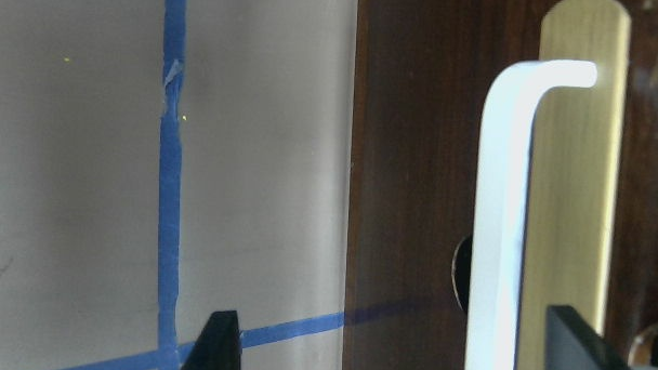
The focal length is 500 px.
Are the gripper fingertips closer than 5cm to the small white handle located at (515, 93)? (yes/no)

no

